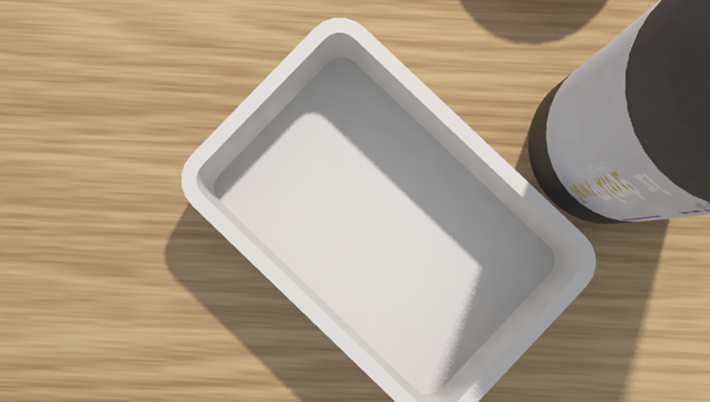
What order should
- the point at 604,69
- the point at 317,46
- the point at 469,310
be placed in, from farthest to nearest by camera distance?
the point at 469,310 > the point at 317,46 > the point at 604,69

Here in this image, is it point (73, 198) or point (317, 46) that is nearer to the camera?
point (317, 46)

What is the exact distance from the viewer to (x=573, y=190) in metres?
0.37

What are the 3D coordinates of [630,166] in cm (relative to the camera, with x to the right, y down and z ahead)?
(9.1, -1.2, 28.5)

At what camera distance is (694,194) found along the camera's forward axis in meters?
0.26

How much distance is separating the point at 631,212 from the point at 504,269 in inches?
3.40

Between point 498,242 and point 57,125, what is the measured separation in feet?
0.72

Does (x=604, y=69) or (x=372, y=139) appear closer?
(x=604, y=69)

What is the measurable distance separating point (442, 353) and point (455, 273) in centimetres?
3.9

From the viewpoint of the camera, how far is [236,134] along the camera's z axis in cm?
37.5

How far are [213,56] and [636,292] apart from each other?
234 mm

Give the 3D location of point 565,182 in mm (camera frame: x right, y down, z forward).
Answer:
(91, -8, 371)

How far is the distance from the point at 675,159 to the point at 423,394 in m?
0.20

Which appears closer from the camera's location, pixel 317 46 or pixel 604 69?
pixel 604 69

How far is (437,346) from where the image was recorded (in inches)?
16.10

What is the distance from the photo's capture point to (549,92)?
1.354 feet

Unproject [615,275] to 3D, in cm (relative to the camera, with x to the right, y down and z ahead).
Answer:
(12.5, 3.6, 41.4)

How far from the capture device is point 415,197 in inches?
16.26

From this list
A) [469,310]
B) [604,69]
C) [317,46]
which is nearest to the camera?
[604,69]

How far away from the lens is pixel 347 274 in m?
0.41

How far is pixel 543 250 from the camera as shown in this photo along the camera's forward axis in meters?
0.41

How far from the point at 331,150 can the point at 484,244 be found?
8.6 cm

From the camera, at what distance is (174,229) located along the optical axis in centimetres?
41.5
